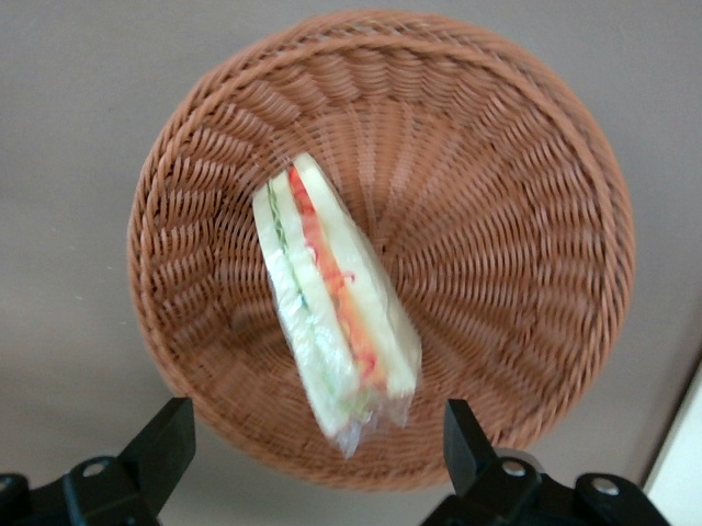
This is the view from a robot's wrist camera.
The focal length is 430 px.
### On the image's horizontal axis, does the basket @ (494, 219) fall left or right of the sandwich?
right

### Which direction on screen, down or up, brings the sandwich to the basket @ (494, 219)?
up

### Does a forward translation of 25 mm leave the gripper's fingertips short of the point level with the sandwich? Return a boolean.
true

